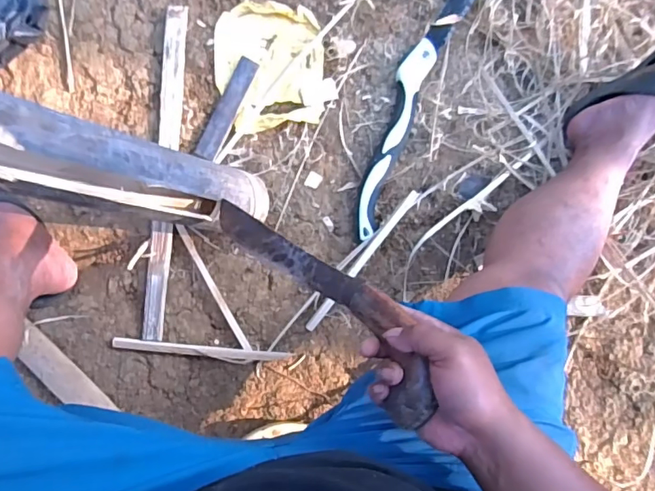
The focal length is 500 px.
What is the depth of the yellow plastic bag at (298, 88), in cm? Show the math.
Opposite edges: (253, 0), (253, 135)
True size ≈ 20.3 cm
Size in pixels = 135 - 0 = 135 px
Depth = focal length * true size / size in pixels = 500 * 20.3 / 135 = 75.2 cm
